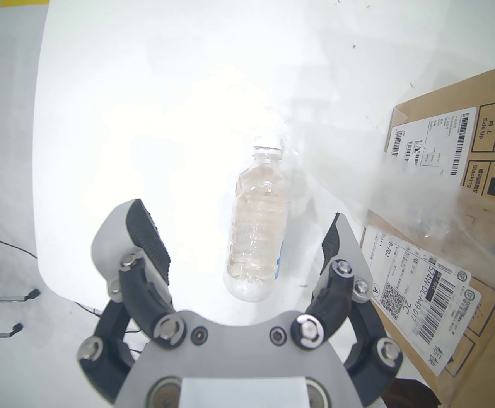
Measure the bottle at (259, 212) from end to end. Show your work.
Actual size ≈ 17.6 cm
Endpoints: (247, 301), (270, 135)
Size in the image = √((270 - 247)² + (301 - 135)²) = 168 px
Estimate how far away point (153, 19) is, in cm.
20.0
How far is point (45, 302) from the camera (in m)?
1.076
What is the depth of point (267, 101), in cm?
21.5
